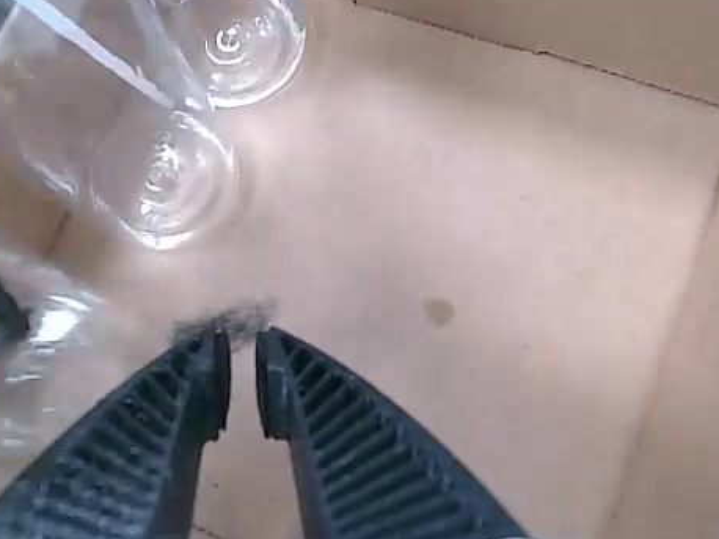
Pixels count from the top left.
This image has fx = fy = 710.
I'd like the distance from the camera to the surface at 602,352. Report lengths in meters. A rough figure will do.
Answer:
0.16 meters or so.
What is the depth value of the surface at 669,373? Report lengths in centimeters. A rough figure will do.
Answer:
Maybe 16 centimeters.
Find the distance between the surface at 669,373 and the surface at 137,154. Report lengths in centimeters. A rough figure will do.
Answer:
Around 13 centimeters, point to point.
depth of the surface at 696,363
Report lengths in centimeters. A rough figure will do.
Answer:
About 15 centimeters from the camera.
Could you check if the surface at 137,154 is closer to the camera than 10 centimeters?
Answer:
no
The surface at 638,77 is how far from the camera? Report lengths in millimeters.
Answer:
Maybe 172 millimeters.
